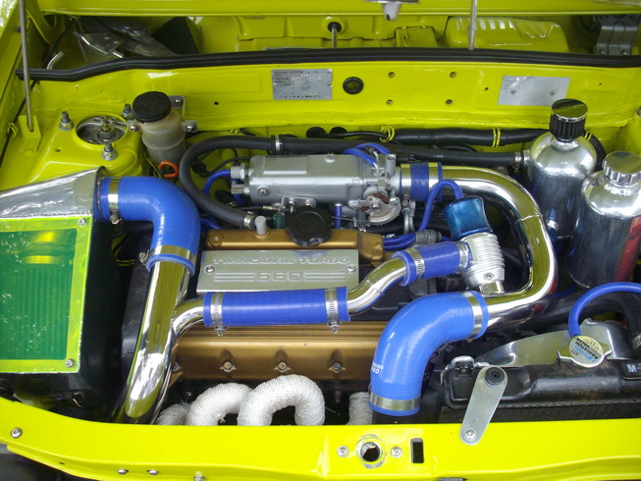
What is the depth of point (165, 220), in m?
0.845
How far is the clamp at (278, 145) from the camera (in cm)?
104.6
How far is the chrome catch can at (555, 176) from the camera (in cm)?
108.0
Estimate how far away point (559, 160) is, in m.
1.028
